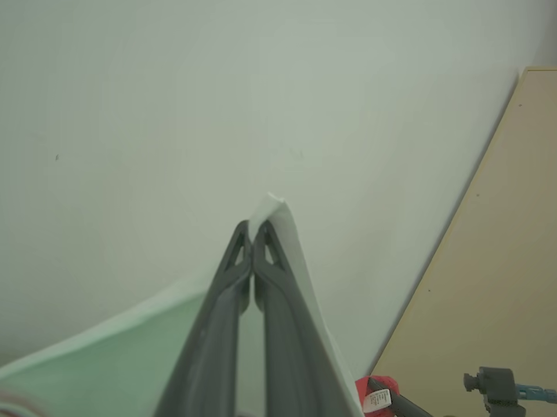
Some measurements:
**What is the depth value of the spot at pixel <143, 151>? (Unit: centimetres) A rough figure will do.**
42 centimetres

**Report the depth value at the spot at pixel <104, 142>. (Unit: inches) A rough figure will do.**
15 inches

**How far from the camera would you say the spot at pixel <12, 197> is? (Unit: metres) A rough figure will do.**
0.35 metres

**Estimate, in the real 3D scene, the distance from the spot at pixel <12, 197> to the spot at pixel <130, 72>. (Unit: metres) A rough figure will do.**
0.25 metres

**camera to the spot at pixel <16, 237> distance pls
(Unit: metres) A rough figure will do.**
0.36 metres

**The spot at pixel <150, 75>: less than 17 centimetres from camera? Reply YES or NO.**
NO

